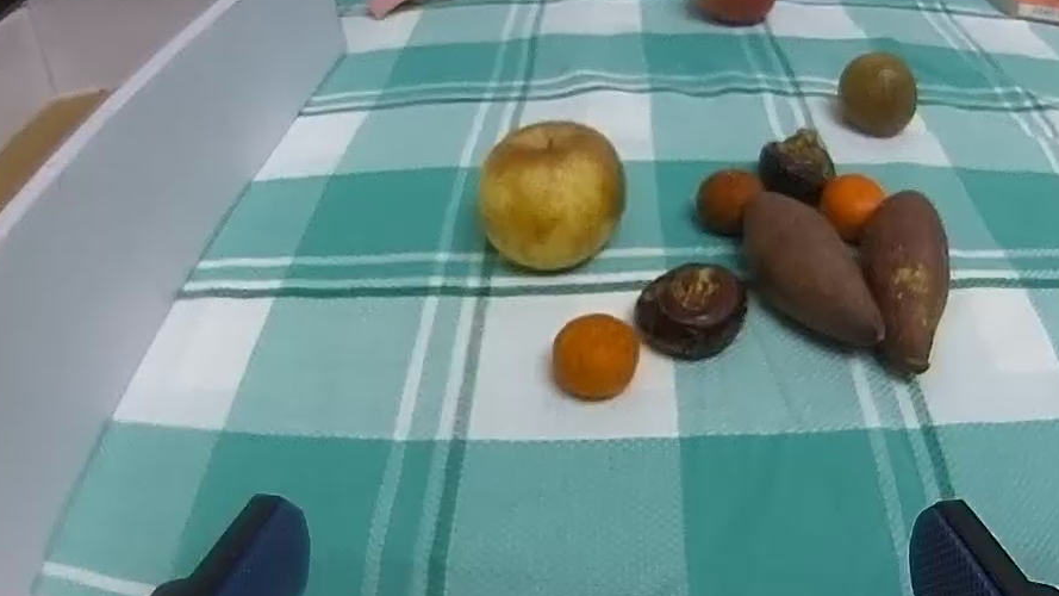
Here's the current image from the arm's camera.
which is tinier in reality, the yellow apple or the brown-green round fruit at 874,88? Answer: the brown-green round fruit
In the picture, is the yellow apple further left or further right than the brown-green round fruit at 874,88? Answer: left
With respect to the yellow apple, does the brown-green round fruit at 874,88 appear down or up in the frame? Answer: up
